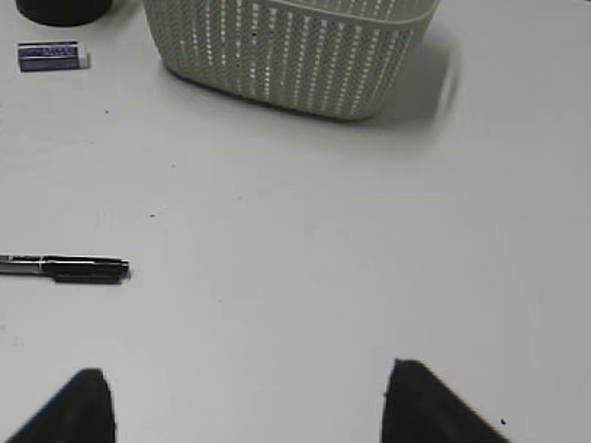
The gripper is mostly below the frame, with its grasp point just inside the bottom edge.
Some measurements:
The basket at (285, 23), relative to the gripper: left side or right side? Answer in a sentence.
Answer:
With the gripper as reference, the basket at (285, 23) sits to the right.
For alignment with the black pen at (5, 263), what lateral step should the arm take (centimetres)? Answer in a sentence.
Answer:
Measured left/right from the fingertips, the black pen at (5, 263) sits 13.7 centimetres to the left.
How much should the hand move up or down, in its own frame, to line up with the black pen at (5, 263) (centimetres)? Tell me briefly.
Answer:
It's 9.0 centimetres down.
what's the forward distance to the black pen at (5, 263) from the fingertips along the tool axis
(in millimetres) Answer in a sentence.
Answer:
The along-axis distance from the fingertips to the black pen at (5, 263) works out to 276 millimetres.
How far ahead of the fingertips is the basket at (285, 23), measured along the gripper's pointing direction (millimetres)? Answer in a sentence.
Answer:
Along where the gripper points, the separation between its tips and the basket at (285, 23) is 375 millimetres.
